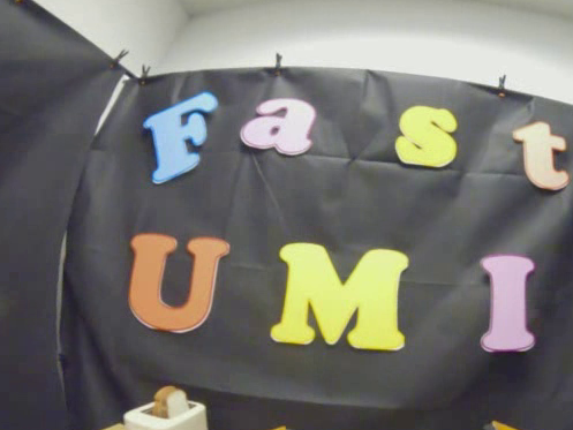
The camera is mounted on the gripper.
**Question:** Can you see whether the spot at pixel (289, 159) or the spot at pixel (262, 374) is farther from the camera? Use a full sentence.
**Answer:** Seen from the camera, of the spot at pixel (289, 159) and the spot at pixel (262, 374) the further one is the spot at pixel (289, 159).

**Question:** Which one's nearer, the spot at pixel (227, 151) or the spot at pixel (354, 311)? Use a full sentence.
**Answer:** Of the spot at pixel (227, 151) and the spot at pixel (354, 311), the one in front from the camera's view is the spot at pixel (354, 311).

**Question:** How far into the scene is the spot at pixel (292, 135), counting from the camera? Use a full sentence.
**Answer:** The distance between the lens and the spot at pixel (292, 135) is 118.3 cm.

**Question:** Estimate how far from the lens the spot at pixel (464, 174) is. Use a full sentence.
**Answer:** In this image, the depth of the spot at pixel (464, 174) is roughly 104.4 cm.

